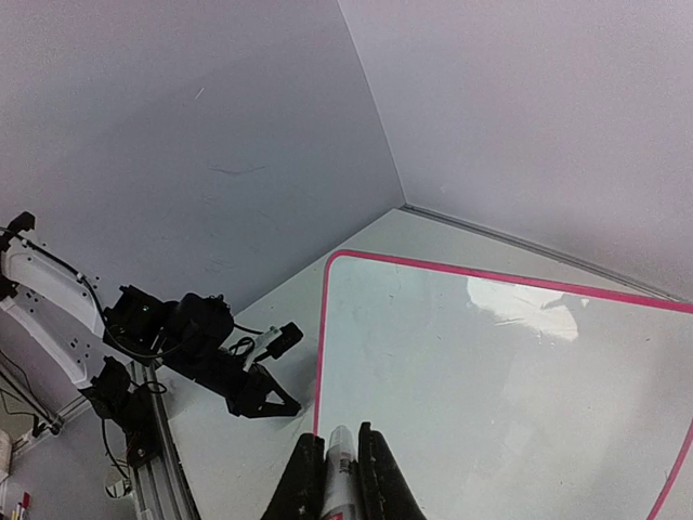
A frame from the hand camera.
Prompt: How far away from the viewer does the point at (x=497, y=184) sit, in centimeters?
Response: 67.3 centimeters

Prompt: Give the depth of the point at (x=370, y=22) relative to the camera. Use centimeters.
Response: 68.1 centimeters

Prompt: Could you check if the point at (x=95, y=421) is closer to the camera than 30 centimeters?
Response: no

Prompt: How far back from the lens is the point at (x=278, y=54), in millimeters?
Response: 698 millimeters

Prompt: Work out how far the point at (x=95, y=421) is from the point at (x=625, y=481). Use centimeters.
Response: 87.7 centimeters

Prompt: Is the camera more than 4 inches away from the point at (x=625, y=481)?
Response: yes

